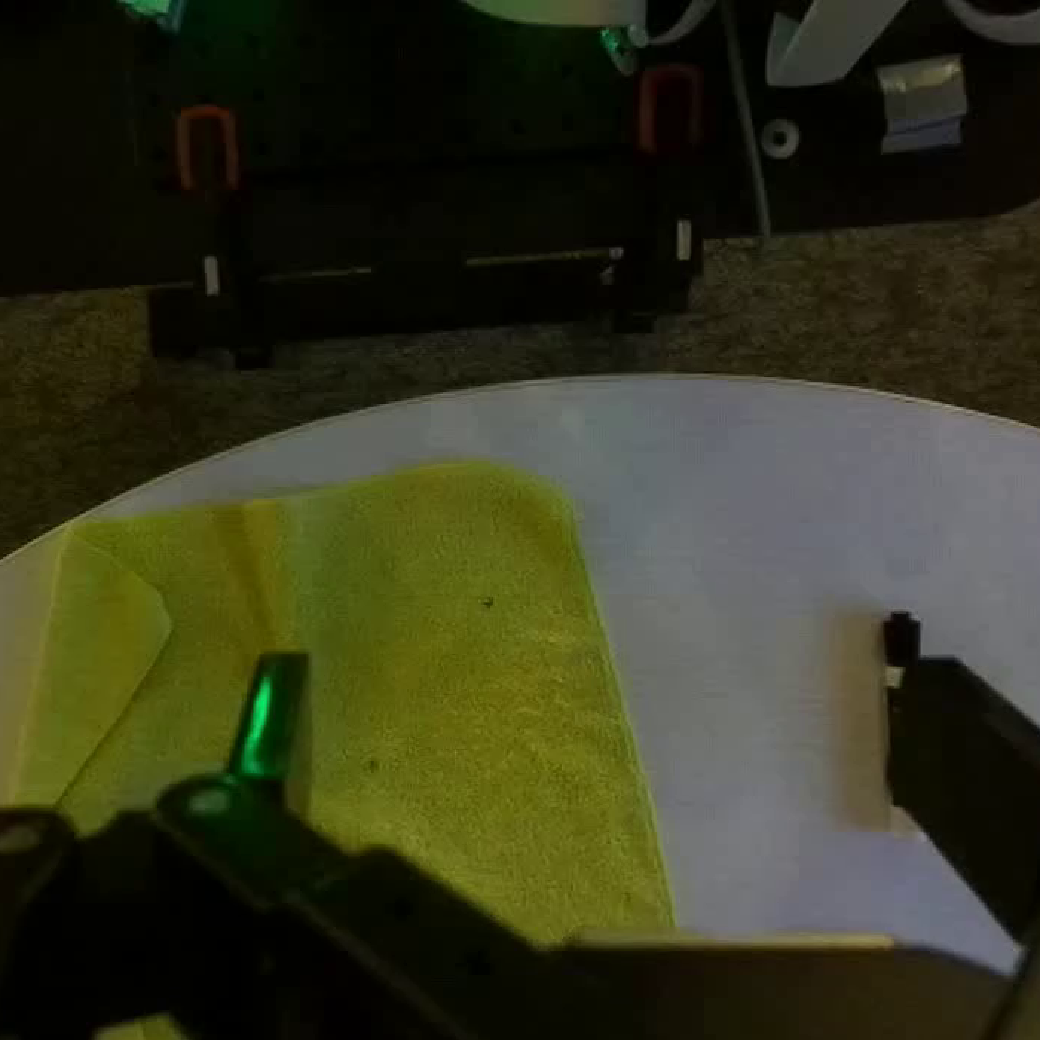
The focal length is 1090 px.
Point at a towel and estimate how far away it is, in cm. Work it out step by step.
Location: (404, 574)
Edge pixels: (52, 607), (627, 726)
Size in pixels = √((627 − 52)² + (726 − 607)²) = 587 px
Physical size ≈ 31.8 cm
Depth = focal length × physical size / size in pixels = 1090 × 31.8 / 587 = 59.0 cm
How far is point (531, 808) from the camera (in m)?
0.593
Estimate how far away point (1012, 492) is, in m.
0.574
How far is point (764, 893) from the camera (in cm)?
59.6
